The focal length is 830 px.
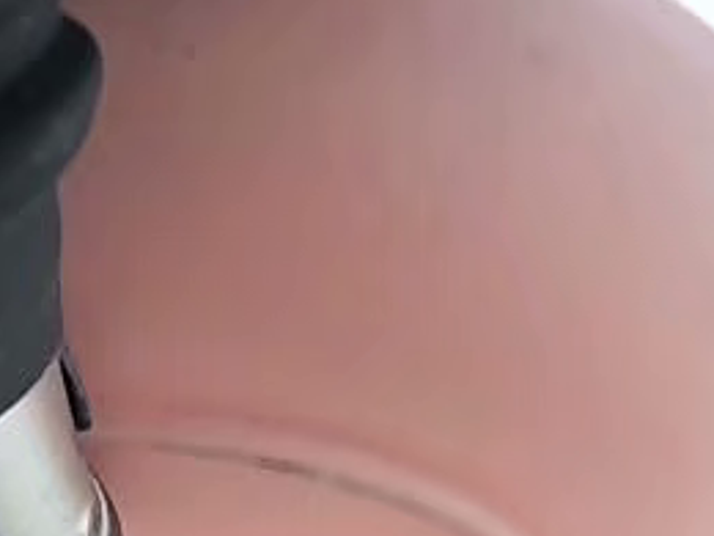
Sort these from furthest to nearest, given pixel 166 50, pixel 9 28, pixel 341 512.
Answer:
pixel 341 512 > pixel 166 50 > pixel 9 28

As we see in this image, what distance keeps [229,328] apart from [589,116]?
41 millimetres

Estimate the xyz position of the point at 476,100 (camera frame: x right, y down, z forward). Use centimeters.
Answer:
(1.1, -1.6, 8.7)

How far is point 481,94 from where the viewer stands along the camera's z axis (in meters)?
0.087

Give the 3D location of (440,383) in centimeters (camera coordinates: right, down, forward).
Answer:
(0.9, 1.3, 10.0)

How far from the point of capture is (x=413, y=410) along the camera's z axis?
3.98 inches

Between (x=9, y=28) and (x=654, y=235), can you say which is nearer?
(x=9, y=28)

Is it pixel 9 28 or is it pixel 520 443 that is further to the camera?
pixel 520 443

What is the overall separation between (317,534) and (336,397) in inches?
1.32

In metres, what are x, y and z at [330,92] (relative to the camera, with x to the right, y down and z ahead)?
(-0.003, -0.017, 0.085)

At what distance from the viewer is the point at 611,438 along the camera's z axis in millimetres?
108

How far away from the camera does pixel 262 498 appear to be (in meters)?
0.112

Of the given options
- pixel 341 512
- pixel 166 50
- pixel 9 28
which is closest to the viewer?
pixel 9 28

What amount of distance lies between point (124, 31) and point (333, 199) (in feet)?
0.091

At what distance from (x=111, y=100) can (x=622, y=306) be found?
0.058 meters

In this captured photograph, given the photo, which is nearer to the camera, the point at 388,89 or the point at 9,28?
the point at 9,28

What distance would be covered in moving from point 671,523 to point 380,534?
0.038 metres

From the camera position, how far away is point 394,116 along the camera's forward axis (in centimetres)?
8.7

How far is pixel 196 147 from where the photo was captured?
8.6 cm

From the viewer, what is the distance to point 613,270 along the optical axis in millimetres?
96

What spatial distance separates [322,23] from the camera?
84 millimetres

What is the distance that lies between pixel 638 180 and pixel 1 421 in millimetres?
67

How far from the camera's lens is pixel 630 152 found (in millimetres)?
92
